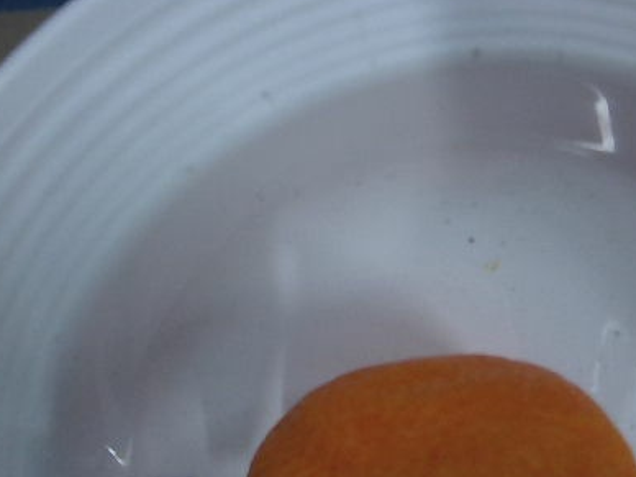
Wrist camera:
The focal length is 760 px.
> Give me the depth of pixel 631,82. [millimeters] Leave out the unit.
125
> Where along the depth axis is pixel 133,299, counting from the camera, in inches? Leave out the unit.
5.4
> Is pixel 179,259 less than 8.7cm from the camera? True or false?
False.
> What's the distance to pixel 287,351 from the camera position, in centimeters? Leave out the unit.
16.1
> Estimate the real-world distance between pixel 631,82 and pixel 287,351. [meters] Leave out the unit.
0.085
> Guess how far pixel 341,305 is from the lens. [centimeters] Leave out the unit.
15.8
